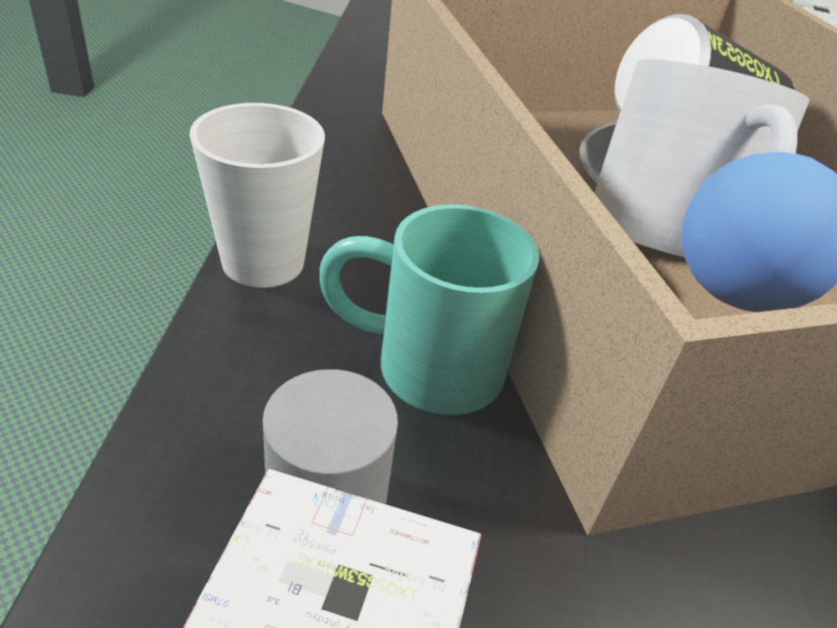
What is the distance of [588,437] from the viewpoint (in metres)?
0.306

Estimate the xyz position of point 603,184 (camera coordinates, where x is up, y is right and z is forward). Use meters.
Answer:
(0.072, 0.102, 0.394)

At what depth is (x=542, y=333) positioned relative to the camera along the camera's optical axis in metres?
0.340

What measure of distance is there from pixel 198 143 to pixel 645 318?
0.775ft

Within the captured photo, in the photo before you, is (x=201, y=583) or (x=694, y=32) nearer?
(x=201, y=583)

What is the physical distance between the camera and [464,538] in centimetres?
22.9

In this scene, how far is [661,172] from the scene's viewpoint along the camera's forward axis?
0.362 m

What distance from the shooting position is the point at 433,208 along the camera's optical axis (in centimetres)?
35.0

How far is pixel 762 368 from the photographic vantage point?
0.260 meters

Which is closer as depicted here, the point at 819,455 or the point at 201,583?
the point at 201,583

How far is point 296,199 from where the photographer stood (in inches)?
14.83

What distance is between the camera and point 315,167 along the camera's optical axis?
37.6 cm

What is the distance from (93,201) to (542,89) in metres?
1.572

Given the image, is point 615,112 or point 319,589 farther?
point 615,112

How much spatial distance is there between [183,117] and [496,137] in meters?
2.092

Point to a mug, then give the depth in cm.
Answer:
[687, 141], 35.4 cm

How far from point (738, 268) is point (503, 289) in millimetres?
94

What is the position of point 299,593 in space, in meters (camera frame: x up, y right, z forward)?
(-0.082, -0.035, 0.209)
